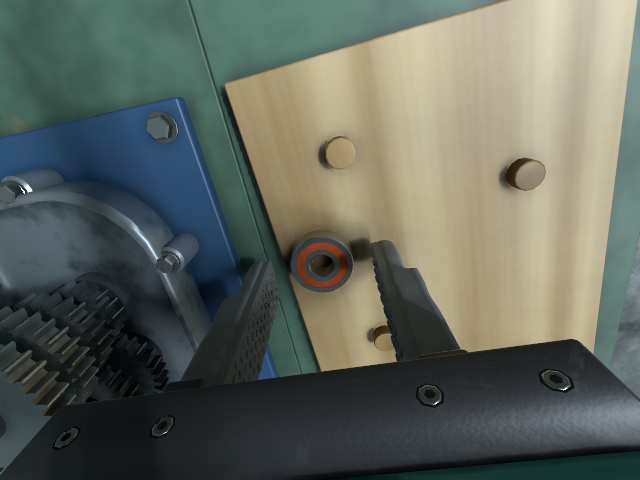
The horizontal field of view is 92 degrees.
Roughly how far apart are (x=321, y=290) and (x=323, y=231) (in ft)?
0.102

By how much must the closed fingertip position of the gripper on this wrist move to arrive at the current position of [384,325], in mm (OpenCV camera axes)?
(36, 36, 30)

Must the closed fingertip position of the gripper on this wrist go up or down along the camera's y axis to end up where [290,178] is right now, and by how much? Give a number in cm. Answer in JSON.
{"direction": "up", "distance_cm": 4.4}

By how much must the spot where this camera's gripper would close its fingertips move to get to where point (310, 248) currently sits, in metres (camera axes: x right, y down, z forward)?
(-0.007, -0.010, 0.000)

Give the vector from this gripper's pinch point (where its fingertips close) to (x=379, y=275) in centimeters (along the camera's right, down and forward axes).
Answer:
(2.2, 0.0, -3.1)

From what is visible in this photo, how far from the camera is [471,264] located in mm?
164

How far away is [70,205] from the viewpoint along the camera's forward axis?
5.80 inches

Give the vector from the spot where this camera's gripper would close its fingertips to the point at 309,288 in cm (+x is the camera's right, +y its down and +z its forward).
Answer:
(-0.7, 1.1, 0.9)

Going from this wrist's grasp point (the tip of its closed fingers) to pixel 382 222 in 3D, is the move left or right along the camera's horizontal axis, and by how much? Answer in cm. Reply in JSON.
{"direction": "right", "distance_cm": 3.0}

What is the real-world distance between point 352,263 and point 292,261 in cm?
3.0

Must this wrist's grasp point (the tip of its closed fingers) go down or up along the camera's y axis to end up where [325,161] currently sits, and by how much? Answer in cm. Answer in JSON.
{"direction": "up", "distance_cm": 5.1}

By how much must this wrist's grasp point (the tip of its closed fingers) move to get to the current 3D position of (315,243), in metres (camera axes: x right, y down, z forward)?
(-0.004, -0.013, -0.001)

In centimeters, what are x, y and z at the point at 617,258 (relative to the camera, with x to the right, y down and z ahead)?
(16.3, 1.0, 16.9)

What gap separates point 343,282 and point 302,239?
31mm

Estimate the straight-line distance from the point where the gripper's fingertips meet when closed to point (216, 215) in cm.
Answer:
6.1

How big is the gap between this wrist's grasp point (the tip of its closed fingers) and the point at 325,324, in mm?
47

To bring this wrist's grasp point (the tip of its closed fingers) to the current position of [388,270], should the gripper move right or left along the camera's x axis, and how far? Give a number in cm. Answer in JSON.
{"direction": "right", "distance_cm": 2.4}

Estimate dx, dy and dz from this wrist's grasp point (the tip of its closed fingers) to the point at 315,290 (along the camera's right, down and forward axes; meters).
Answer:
(-0.004, 0.012, 0.009)

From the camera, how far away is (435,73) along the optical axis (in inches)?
5.07

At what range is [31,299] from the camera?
13.0cm
